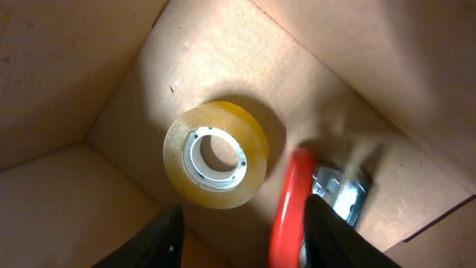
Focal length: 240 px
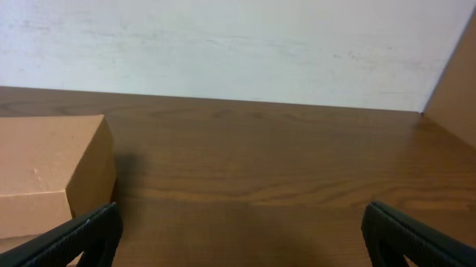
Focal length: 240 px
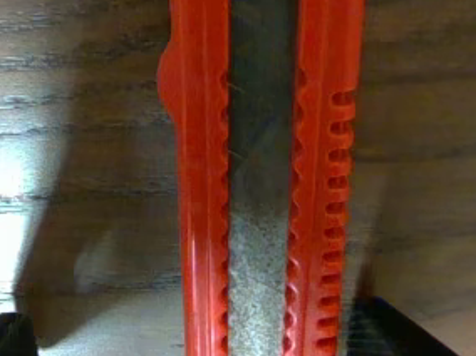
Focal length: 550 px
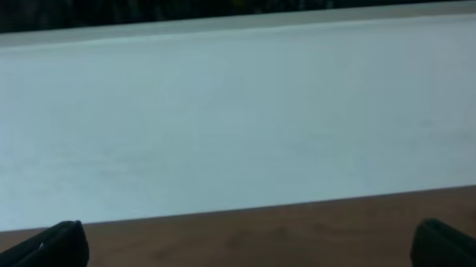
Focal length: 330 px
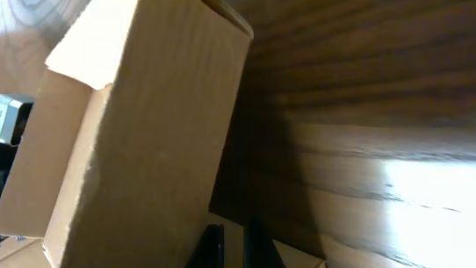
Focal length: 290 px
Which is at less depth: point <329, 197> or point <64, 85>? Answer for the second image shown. Should be point <329, 197>.
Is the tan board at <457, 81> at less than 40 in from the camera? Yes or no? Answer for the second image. yes
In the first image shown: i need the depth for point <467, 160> That's 4.5 in.
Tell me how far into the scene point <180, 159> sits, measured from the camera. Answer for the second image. The depth is 15.5 in.
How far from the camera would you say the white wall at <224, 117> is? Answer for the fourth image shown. 23.6 in or so.
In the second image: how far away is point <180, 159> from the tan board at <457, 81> roughly 25.8 in
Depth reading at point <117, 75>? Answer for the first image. Around 5.4 in.
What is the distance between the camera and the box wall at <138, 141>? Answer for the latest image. Roughly 3.1 in.
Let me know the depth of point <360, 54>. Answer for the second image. Around 22.8 in.
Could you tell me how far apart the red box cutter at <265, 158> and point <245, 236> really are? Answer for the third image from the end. Close to 0.5 in.
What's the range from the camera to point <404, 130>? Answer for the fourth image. Roughly 25.2 in from the viewpoint.
